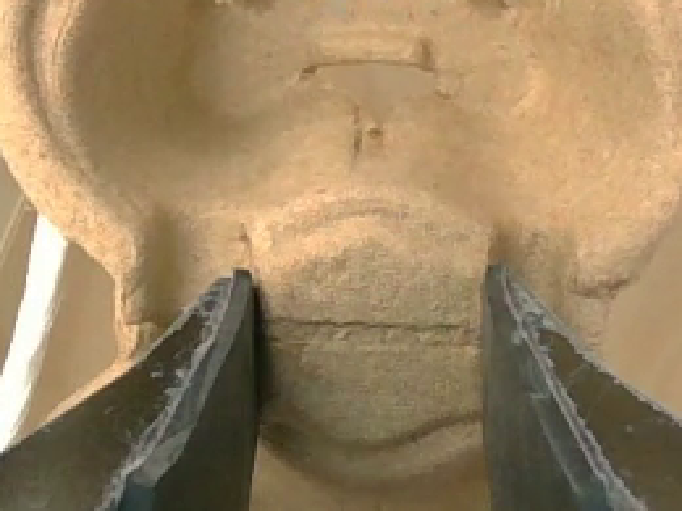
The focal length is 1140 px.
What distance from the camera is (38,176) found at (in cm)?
14.3

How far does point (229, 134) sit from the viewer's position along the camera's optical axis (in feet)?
0.53

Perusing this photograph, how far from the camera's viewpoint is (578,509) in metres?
0.08

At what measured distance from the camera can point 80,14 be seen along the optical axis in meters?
0.14

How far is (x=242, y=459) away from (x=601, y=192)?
0.194 feet

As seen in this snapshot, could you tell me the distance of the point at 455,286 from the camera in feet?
0.48

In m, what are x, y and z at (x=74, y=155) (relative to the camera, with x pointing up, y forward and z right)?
(0.013, 0.144, -0.033)

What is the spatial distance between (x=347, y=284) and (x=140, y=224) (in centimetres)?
2.8

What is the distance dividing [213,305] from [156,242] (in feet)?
0.06

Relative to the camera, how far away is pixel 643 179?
14.4cm

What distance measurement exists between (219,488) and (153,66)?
0.227 ft

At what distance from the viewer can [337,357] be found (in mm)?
149

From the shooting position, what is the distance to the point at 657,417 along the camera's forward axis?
3.80 inches

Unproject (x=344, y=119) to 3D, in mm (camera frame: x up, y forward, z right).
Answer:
(19, 160, 1)

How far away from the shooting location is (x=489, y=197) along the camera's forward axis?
153 mm

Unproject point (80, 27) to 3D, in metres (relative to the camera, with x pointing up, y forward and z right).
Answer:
(0.028, 0.140, -0.032)
